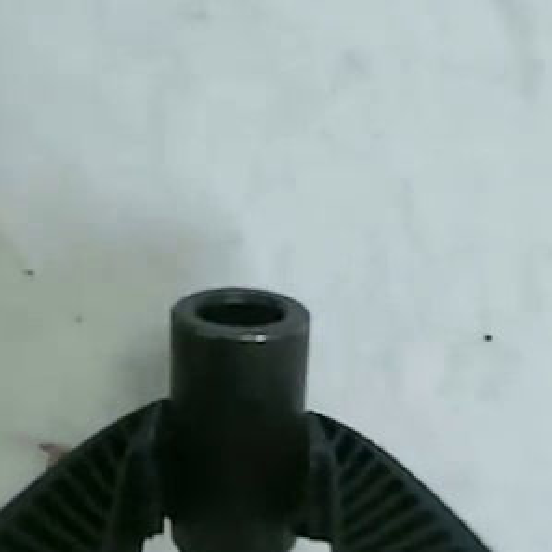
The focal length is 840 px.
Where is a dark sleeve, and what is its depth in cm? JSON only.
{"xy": [236, 394], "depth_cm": 11.0}
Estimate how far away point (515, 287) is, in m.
0.135
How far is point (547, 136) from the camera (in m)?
0.130
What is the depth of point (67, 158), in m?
0.130
